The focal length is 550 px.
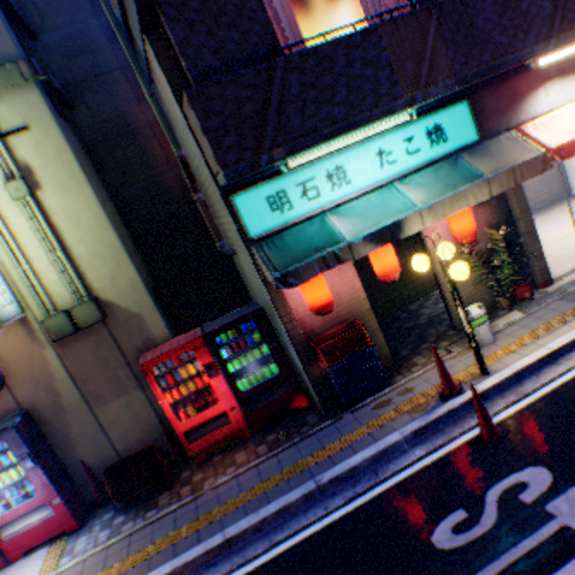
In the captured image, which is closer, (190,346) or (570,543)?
(570,543)

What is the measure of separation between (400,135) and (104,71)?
6.80 meters

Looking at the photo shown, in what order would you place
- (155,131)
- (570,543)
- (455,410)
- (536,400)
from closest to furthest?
1. (570,543)
2. (536,400)
3. (455,410)
4. (155,131)

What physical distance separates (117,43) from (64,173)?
12.9 ft

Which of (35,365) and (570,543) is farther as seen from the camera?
(35,365)

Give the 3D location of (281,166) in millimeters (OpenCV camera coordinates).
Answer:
(-19, -1767, 8290)

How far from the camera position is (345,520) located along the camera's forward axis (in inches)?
270

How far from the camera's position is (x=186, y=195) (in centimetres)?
1302

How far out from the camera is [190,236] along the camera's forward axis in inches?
516

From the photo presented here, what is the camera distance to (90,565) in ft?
27.7

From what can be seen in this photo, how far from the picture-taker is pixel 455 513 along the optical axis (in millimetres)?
5975

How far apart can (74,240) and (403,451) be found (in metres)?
6.65

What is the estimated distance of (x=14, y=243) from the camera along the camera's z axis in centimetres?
1005

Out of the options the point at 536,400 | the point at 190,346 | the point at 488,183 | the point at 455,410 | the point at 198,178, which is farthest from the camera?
the point at 198,178

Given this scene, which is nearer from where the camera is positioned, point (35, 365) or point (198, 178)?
point (35, 365)

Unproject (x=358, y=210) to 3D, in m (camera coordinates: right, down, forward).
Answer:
(1.23, -1.25, 9.03)

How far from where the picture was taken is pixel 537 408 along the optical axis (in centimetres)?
711

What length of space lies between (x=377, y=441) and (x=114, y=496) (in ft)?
15.3

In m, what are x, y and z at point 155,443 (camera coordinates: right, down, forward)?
(-2.38, 2.96, 10.88)

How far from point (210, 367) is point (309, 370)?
1749mm

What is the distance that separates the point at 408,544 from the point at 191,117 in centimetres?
628

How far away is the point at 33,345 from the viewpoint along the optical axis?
1035cm
